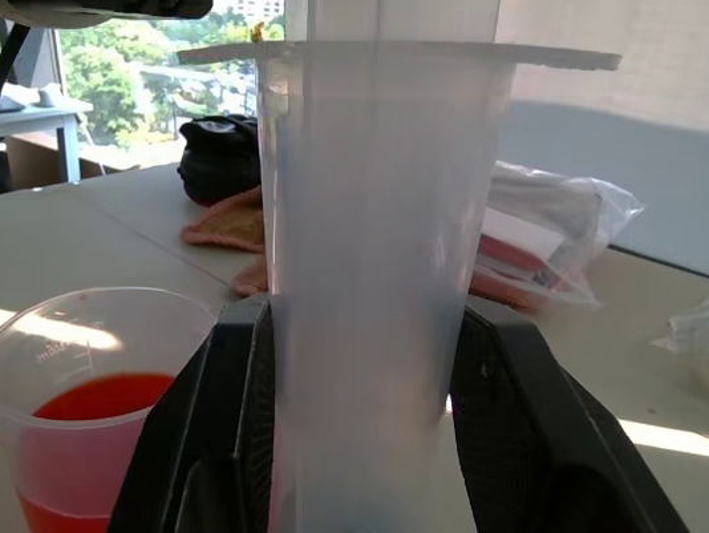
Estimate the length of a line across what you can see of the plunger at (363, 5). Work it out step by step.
Actual span ≈ 2.9 cm
Endpoints: (284, 5), (498, 5)
Span in pixels = 498 - 284 = 214 px
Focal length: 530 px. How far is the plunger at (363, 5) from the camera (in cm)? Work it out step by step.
Depth = focal length × actual span / span in pixels = 530 × 2.9 / 214 = 7.2 cm
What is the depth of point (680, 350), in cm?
36.4
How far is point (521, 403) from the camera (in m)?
0.063
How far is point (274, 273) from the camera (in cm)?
8.7
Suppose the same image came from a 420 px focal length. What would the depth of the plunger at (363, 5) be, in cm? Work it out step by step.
Depth = focal length × actual span / span in pixels = 420 × 2.9 / 214 = 5.7 cm
